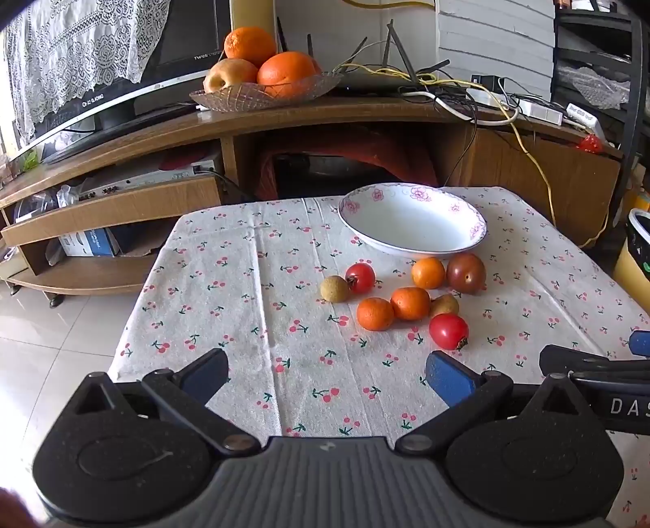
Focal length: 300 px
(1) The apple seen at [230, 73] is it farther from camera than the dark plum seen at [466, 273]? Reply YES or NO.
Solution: YES.
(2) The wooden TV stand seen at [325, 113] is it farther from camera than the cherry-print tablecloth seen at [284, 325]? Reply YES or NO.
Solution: YES.
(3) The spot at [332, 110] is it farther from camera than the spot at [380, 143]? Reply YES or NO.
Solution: NO.
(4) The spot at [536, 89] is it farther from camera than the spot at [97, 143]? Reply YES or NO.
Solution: YES.
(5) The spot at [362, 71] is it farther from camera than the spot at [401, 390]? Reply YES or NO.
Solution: YES.
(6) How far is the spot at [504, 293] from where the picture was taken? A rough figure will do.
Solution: 28 cm.
